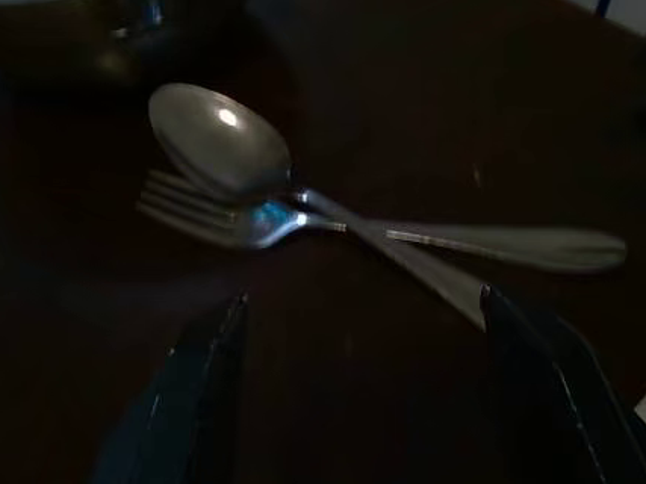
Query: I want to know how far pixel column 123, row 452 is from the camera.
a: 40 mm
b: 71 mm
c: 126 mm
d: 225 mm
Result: b
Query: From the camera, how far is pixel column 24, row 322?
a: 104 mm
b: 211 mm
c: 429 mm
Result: b
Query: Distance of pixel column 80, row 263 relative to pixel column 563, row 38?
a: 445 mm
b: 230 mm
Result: b
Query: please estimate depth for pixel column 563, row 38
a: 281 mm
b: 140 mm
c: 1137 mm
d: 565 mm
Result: a
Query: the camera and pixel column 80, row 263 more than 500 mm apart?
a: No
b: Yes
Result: a
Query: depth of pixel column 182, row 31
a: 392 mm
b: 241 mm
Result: b
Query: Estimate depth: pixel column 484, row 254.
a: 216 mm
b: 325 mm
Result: a
